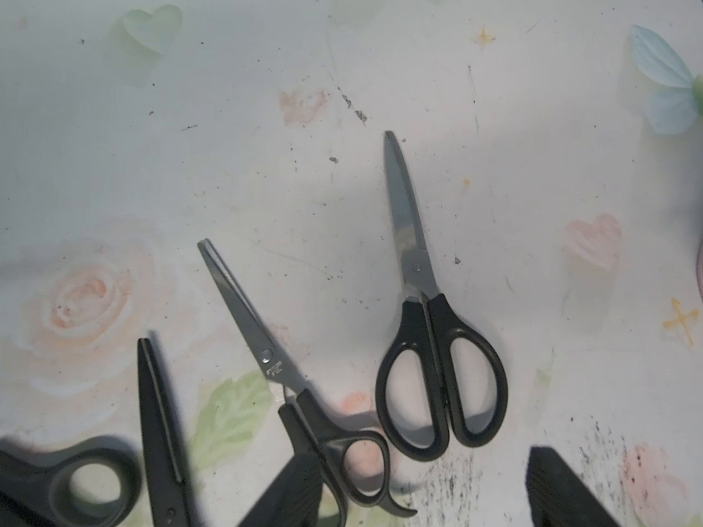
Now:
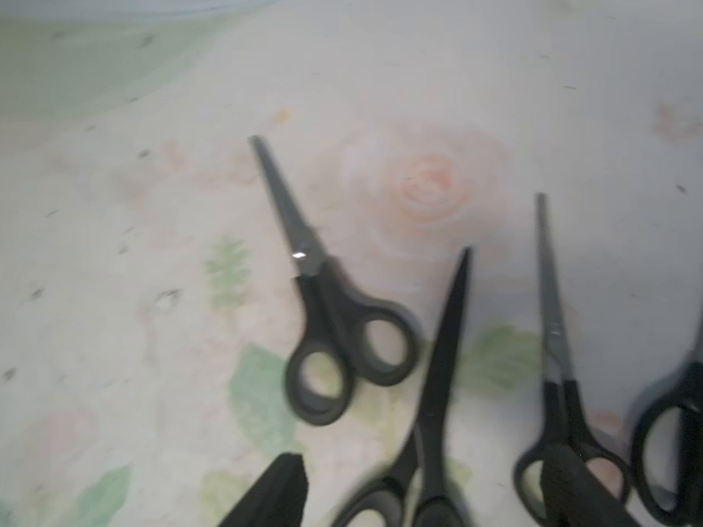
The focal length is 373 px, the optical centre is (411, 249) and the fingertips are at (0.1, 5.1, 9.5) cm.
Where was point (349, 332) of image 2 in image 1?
[45, 504]
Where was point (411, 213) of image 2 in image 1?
[76, 340]
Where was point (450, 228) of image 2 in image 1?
[123, 328]
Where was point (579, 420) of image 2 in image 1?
[323, 422]
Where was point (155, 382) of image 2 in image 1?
out of view
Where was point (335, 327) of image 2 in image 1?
[28, 508]
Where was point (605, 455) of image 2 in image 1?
[356, 437]
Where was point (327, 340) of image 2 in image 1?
out of view
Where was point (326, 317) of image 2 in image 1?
[14, 504]
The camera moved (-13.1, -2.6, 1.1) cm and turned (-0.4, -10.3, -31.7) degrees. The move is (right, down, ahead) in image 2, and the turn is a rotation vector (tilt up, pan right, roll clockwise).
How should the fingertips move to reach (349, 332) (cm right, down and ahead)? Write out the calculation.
Match in image 1: (45, 504)
Lens distortion: small
With the camera's turn undone = (45, 504) rotated by (0.4, 10.3, 31.7) degrees = (95, 284)
Shift in x = 95 - 349 = -254 px
Pixels from centre = 95 - 411 = -316 px
Depth = (focal length × move right - pixels from centre × move ahead) / shift = (373 × (-13.1) - (-316) × 1.1) / (-254) = (-4886.3 - (-347.6)) / (-254) = -4538.7 / (-254) = 17.9 cm
Right of the camera ≈ -3.0 cm
Down from the camera ≈ 3.7 cm
From the fingertips = (right, down, depth) - fingertips = (-3.0, 3.7, 17.9) - (0.1, 5.1, 9.5) = (-3.1, -1.4, 8.4) cm
Would closing now pinch that exact spot? no
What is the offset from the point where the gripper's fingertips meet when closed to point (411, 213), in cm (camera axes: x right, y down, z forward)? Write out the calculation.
Match in image 1: (76, 340)
Lens distortion: small
With the camera's turn undone = (76, 340) rotated by (0.4, 10.3, 31.7) degrees = (182, 177)
Shift in x = 182 - 411 = -229 px
Pixels from centre = 182 - 411 = -229 px
Depth = (focal length × move right - pixels from centre × move ahead) / shift = (373 × (-13.1) - (-229) × 1.1) / (-229) = (-4886.3 - (-251.9)) / (-229) = -4634.4 / (-229) = 20.2 cm
Right of the camera ≈ 0.0 cm
Down from the camera ≈ -1.8 cm
From the fingertips = (right, down, depth) - fingertips = (0.0, -1.8, 20.2) - (0.1, 5.1, 9.5) = (-0.1, -6.9, 10.7) cm
Would closing now pinch that exact spot? no
